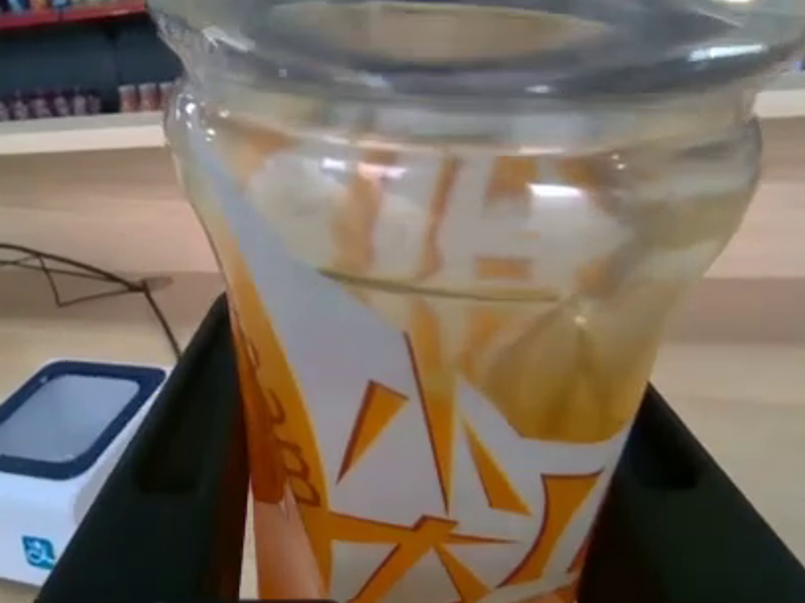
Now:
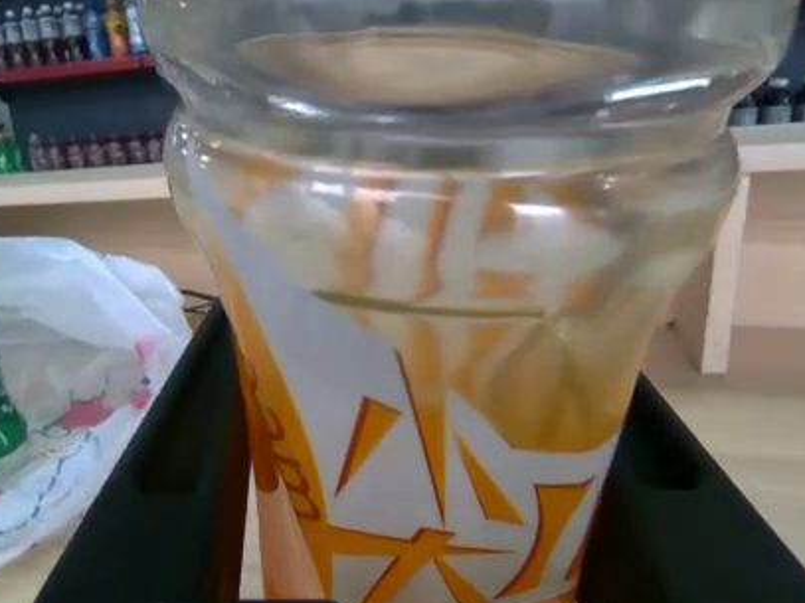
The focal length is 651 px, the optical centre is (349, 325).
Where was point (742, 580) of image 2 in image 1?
on the gripper
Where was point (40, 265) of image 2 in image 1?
out of view
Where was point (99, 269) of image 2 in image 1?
out of view
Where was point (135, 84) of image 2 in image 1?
[56, 38]
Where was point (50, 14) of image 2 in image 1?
out of view
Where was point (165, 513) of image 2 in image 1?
on the gripper
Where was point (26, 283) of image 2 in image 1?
out of view
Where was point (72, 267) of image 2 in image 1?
out of view
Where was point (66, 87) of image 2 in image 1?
out of view
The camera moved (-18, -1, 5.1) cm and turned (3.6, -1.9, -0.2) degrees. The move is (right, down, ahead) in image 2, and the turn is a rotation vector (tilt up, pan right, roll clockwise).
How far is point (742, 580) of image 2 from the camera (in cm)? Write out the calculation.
In image 1: it moves with the camera, so can't triangulate
Depth by eye ≈ 6.9 cm
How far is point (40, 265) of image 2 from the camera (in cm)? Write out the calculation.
In image 1: out of view, so can't triangulate
Depth by eye ≈ 52.9 cm
